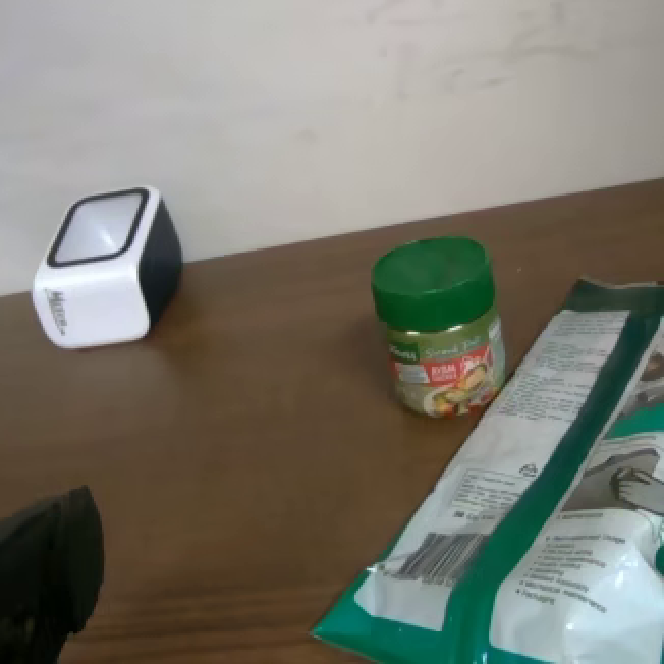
Distance from the claw tips to the packet near (526,571) is estimated at 17 cm.
Depth-wise, along the approach, the green-lidded jar near (430,278) lies in front of the fingers by 25 cm.
